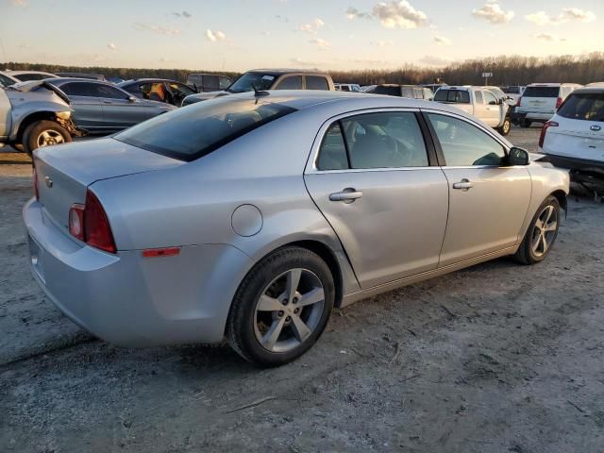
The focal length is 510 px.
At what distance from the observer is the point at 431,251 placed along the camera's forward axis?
3758 mm

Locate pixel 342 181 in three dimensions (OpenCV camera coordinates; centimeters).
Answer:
(25, -28, 313)

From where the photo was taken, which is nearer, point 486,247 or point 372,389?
point 372,389

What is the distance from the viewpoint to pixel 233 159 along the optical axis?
9.11 ft

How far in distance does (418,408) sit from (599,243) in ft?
13.7

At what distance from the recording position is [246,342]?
2840mm

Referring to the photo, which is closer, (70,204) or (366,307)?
(70,204)

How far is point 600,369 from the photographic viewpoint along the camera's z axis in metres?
3.17

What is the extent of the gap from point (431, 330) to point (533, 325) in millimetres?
795

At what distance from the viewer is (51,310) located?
3641 mm

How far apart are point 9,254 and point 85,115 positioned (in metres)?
7.82

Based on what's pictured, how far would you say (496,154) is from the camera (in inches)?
168

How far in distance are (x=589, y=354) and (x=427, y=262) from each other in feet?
3.92

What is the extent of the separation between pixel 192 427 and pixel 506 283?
312 cm

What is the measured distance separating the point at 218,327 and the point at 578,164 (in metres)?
6.70

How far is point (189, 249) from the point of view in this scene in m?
2.53

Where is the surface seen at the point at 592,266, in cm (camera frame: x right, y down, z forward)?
(286, 39, 502)

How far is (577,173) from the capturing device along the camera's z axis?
7648 millimetres

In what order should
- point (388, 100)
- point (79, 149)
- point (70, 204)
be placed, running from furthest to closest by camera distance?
point (388, 100) > point (79, 149) > point (70, 204)

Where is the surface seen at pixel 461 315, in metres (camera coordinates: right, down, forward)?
(1.20, 0.67, 3.86)

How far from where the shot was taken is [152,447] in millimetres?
2365

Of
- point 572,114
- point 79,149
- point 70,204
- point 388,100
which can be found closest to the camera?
point 70,204

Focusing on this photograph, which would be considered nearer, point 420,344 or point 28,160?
point 420,344
